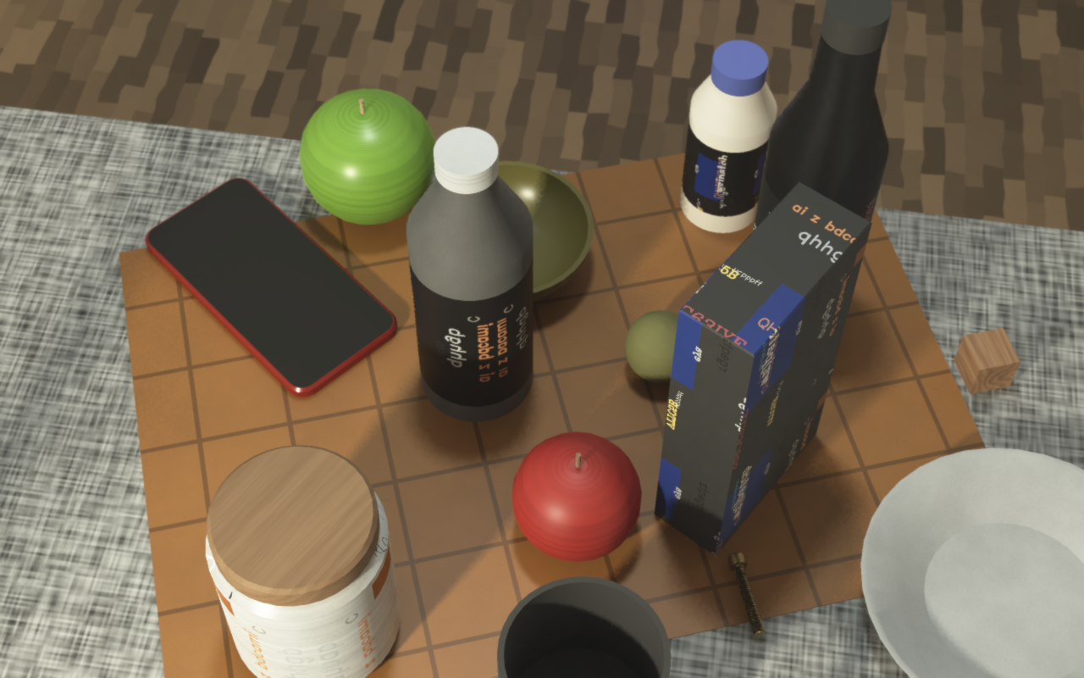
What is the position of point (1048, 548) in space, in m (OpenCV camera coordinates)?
(0.261, 0.108, 0.835)

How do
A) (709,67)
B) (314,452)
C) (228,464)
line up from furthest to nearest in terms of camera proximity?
(709,67)
(228,464)
(314,452)

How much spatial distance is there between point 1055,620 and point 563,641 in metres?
0.25

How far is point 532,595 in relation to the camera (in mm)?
740

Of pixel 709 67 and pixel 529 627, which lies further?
pixel 709 67

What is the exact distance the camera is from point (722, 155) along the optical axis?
90.7 centimetres

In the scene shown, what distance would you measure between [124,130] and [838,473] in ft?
1.59

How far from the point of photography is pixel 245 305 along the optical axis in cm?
91.8

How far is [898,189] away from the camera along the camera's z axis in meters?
1.88

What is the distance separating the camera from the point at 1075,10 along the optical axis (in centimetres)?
205.2

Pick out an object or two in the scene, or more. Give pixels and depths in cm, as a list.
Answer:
- ball [652, 345]: 86.9 cm
- phone [272, 286]: 92.6 cm

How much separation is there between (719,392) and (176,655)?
0.30 metres

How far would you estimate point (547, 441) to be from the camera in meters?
0.82

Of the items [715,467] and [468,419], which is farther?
[468,419]

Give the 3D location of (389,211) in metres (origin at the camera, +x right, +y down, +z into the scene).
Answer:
(-0.088, -0.073, 0.929)

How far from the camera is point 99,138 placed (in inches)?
39.52

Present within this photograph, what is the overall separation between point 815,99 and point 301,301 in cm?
31.7

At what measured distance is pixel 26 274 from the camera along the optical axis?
0.94m
